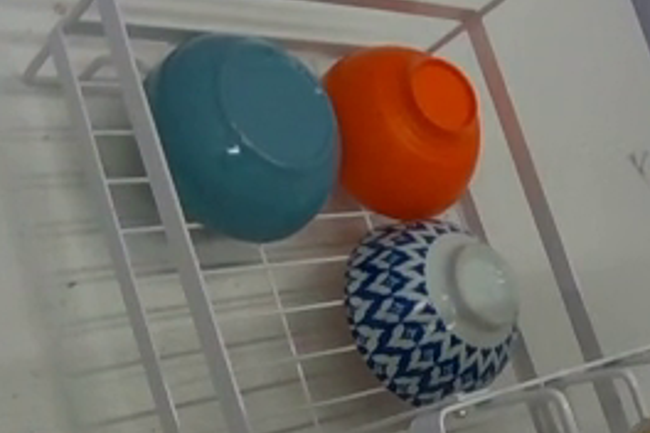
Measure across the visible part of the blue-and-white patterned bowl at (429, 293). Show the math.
True size ~ 9.4 cm
Edge pixels: (353, 329), (513, 289)
Size in the image = sqrt((513 - 353)**2 + (329 - 289)**2) = 165 px
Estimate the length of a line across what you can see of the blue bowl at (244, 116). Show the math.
True size ~ 10.9 cm
Edge pixels: (216, 35), (284, 238)
Size in the image = sqrt((284 - 216)**2 + (238 - 35)**2) = 214 px
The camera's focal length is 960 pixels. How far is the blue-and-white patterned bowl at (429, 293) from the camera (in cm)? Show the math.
Depth = focal length * true size / size in the image = 960 * 9.4 / 165 = 54.7 cm
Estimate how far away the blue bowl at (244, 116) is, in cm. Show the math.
Depth = focal length * true size / size in the image = 960 * 10.9 / 214 = 48.9 cm
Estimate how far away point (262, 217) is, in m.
0.49
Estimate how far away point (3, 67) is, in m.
0.50
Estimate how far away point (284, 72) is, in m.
0.50
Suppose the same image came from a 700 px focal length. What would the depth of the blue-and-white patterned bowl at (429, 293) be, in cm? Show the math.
Depth = focal length * true size / size in the image = 700 * 9.4 / 165 = 39.9 cm
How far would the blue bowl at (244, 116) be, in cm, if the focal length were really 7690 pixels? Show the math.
Depth = focal length * true size / size in the image = 7690 * 10.9 / 214 = 391.7 cm
